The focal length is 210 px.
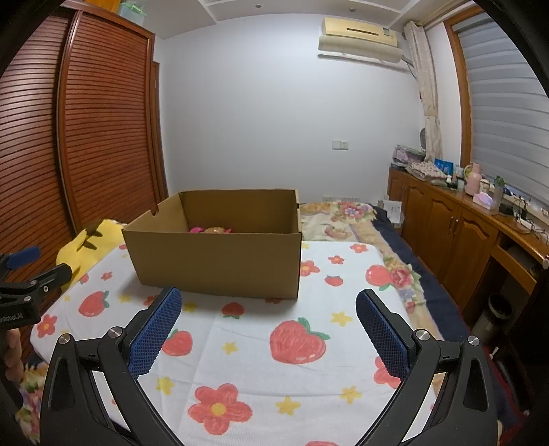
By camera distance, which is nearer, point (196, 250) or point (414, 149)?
point (196, 250)

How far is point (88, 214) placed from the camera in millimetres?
693

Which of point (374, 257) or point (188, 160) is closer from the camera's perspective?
point (374, 257)

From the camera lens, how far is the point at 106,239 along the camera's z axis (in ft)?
2.087

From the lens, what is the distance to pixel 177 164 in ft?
7.145

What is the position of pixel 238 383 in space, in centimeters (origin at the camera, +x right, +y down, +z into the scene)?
(-3.5, 18.0, 19.5)

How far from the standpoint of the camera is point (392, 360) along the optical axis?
0.201ft

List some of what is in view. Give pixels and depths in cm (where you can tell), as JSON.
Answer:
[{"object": "packets", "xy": [211, 230]}, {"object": "floral bedspread", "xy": [343, 216], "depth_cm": 130.6}]

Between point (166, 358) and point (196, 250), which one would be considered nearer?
point (166, 358)

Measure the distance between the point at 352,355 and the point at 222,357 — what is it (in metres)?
0.167

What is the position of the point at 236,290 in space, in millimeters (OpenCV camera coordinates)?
(-52, 101, 326)

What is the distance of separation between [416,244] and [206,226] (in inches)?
67.67

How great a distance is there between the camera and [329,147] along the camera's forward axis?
1976 millimetres

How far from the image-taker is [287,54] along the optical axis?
1.582m

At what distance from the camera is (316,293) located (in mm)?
339

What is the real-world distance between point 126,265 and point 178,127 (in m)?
2.091

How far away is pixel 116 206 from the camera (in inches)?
35.18

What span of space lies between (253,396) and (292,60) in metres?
2.352
